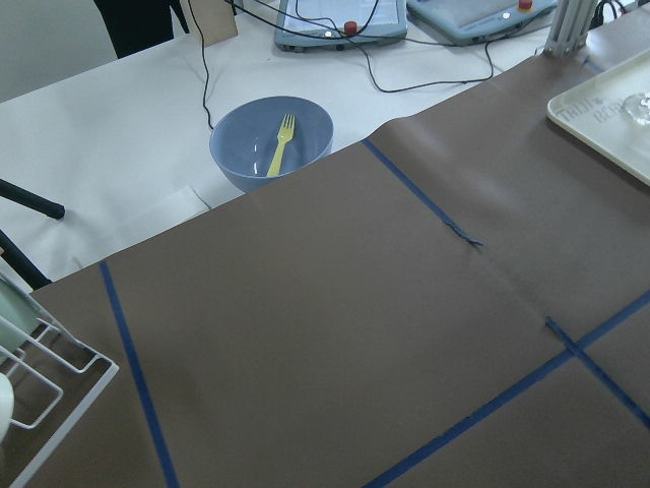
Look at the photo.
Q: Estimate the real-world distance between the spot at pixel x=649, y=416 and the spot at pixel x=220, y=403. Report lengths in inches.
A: 16.0
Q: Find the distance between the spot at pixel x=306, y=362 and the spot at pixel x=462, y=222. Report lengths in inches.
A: 10.3
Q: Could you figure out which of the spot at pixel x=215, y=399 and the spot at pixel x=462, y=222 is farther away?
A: spot at pixel x=462, y=222
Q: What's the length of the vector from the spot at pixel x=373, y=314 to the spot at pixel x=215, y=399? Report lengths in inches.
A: 7.4
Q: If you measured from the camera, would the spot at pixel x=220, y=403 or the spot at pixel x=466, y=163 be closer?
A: spot at pixel x=220, y=403
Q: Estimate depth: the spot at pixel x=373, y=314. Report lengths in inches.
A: 20.5
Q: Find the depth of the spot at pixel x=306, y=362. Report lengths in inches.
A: 19.4
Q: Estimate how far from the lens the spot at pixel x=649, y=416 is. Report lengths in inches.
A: 17.1
